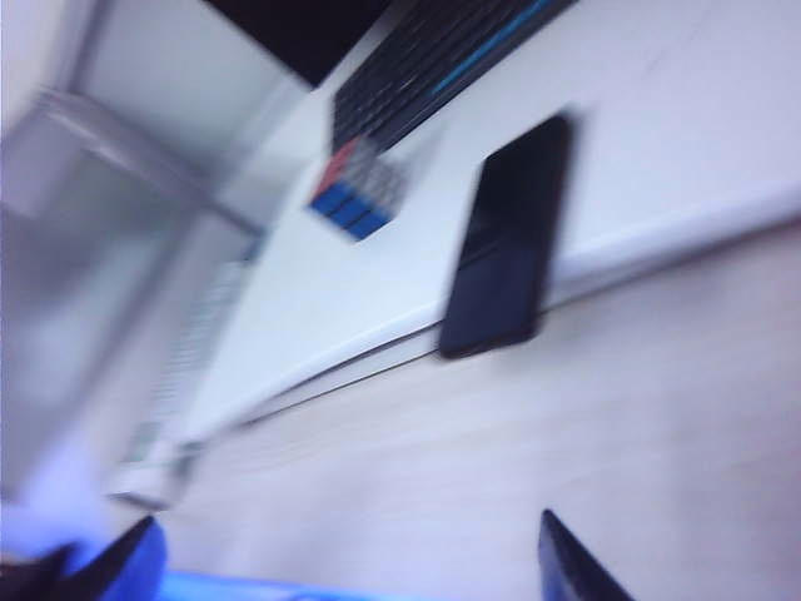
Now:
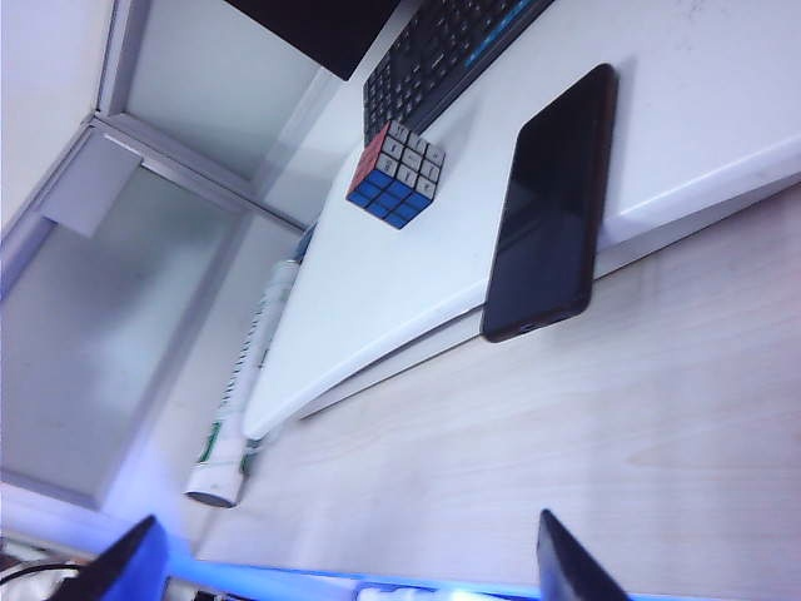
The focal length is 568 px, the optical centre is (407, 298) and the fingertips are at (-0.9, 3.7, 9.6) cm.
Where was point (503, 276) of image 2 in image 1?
[458, 297]
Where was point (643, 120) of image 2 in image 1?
[601, 162]
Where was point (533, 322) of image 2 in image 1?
[484, 345]
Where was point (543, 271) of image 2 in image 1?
[497, 296]
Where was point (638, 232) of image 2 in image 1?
[589, 270]
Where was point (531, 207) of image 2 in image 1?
[491, 231]
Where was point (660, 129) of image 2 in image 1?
[615, 174]
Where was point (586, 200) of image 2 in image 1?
[543, 234]
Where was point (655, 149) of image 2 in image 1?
[610, 193]
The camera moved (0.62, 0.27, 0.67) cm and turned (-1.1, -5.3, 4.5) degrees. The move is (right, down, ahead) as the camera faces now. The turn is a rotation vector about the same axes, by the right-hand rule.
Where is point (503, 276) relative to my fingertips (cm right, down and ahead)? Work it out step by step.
Same point in image 1: (458, 297)
Lens distortion: small, but the shift is too small to rely on once the turn is undone
Depth: about 30.6 cm
Right of the camera = (x - centre x) * depth / focal length = (503 - 407) * 30.6 / 568 = 5.2 cm
Down from the camera = (y - centre y) * depth / focal length = (276 - 298) * 30.6 / 568 = -1.2 cm
From the fingertips = (right, down, depth) - fingertips = (5.2, -1.2, 30.6) - (-0.9, 3.7, 9.6) = (6.1, -4.9, 21.0) cm
Is that point where the fingertips would close? no
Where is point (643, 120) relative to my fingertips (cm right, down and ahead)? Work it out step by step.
Same point in image 1: (601, 162)
Lens distortion: small, but the shift is too small to rely on once the turn is undone
Depth: about 27.5 cm
Right of the camera = (x - centre x) * depth / focal length = (643 - 407) * 27.5 / 568 = 11.4 cm
Down from the camera = (y - centre y) * depth / focal length = (120 - 298) * 27.5 / 568 = -8.6 cm
From the fingertips = (right, down, depth) - fingertips = (11.4, -8.6, 27.5) - (-0.9, 3.7, 9.6) = (12.3, -12.3, 17.9) cm
Is that point where the fingertips would close? no
